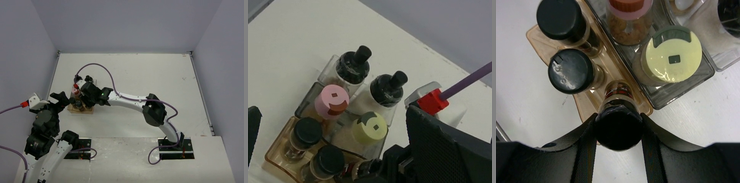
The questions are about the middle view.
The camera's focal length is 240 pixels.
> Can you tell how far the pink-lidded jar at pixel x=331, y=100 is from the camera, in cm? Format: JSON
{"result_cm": 36.6}
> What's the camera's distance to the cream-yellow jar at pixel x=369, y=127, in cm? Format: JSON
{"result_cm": 37.7}
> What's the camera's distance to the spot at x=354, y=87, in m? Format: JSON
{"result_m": 0.440}
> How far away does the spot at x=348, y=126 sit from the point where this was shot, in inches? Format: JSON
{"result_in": 16.3}
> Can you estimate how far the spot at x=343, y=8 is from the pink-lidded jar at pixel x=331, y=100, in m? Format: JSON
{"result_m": 0.389}
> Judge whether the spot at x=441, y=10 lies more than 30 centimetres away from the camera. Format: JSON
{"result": true}
